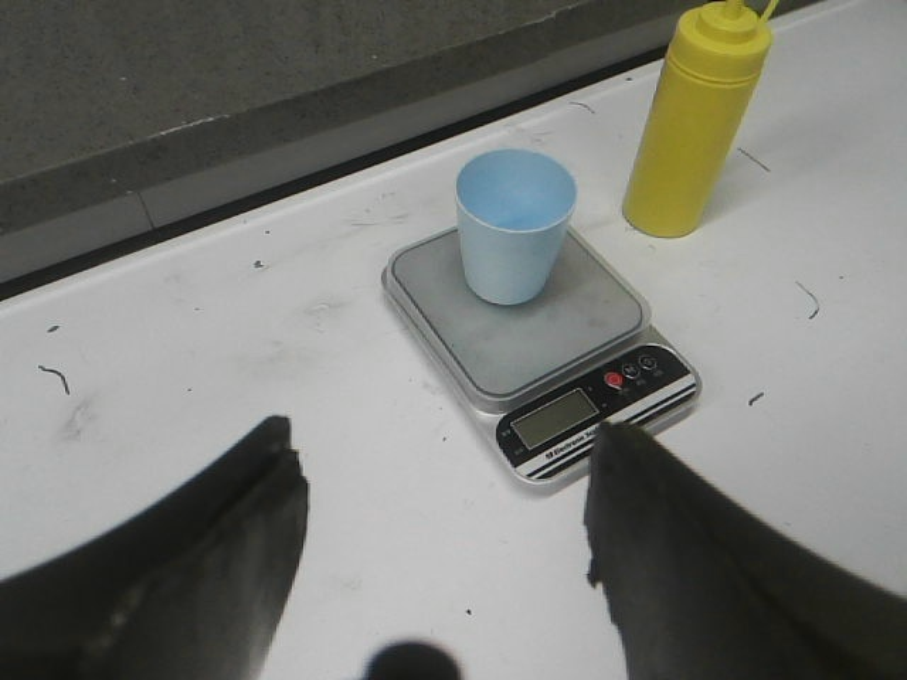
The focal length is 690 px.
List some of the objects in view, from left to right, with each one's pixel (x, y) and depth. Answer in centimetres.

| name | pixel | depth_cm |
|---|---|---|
| light blue cup | [515, 207] | 46.9 |
| digital kitchen scale | [537, 376] | 43.7 |
| yellow squeeze bottle | [716, 54] | 44.5 |

